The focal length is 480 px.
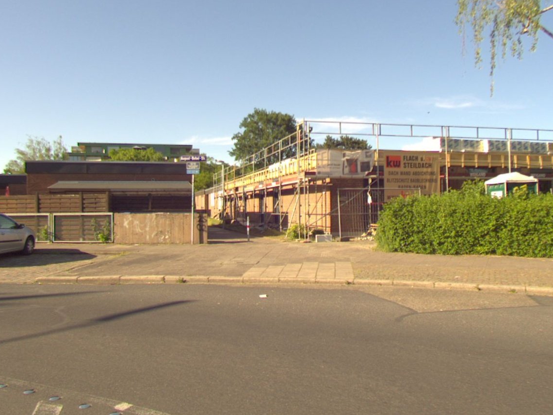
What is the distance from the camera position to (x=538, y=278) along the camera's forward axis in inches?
355

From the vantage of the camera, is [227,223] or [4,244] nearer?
[4,244]

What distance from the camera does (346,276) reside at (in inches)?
387

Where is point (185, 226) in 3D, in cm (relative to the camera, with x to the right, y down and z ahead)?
(-340, 69, 1807)

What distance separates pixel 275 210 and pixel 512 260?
17808mm

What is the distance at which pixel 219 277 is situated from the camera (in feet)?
33.8

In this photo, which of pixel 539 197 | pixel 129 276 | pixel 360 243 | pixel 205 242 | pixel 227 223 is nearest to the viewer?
pixel 129 276

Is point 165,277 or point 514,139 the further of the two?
point 514,139

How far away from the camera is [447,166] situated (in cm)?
2097

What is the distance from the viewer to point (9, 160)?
255 ft

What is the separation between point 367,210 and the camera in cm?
2016

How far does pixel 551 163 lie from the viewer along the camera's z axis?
22429 mm

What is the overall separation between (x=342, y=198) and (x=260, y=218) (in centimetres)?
1280

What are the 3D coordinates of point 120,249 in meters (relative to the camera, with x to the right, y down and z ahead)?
(-5.26, 1.38, 16.23)

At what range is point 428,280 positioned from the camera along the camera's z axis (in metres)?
9.26

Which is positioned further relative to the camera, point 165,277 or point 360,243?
point 360,243

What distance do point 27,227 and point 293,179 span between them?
1047 cm

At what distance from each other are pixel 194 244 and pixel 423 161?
961 cm

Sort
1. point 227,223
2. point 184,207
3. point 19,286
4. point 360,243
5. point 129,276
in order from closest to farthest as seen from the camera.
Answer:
1. point 19,286
2. point 129,276
3. point 360,243
4. point 184,207
5. point 227,223

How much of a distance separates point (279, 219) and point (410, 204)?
42.5ft

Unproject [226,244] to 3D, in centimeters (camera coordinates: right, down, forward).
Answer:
(-177, 127, 1705)

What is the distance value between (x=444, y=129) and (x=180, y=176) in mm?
12336

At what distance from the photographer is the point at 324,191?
19793 millimetres
